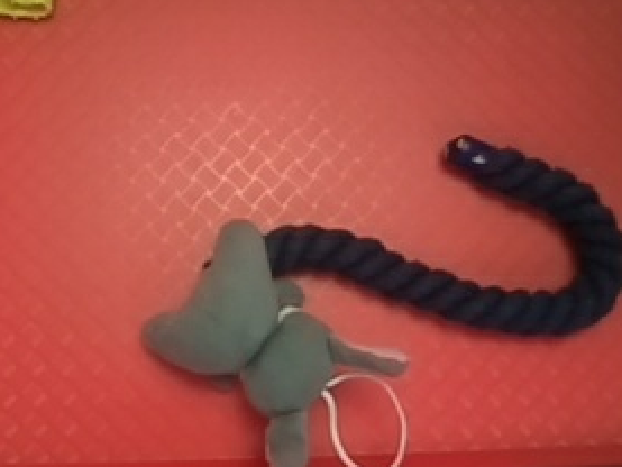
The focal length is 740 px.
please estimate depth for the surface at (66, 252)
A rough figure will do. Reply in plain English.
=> 292 mm, roughly.
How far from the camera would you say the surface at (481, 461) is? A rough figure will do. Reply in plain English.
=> Estimated at 287 mm.
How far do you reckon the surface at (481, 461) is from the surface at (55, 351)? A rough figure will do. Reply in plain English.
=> approx 174 mm
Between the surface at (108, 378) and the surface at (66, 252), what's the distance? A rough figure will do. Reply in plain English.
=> Around 54 mm.
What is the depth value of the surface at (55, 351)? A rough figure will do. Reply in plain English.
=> Around 285 mm.
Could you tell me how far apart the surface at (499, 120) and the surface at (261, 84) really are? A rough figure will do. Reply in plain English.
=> It comes to 99 mm.
